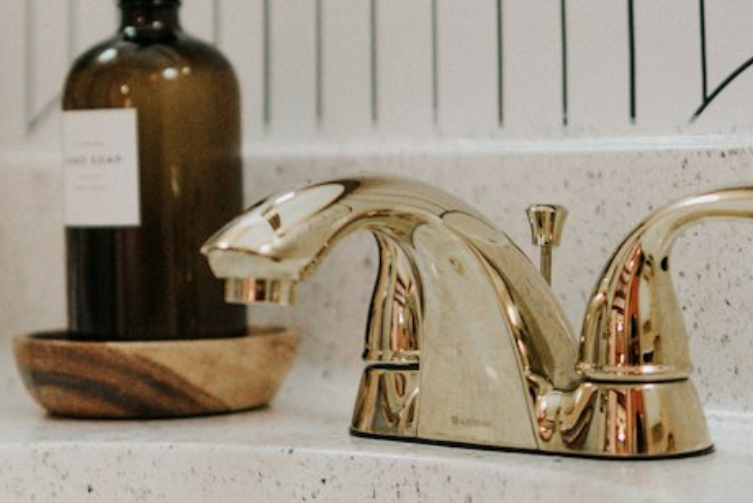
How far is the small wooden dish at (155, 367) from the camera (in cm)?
76.3
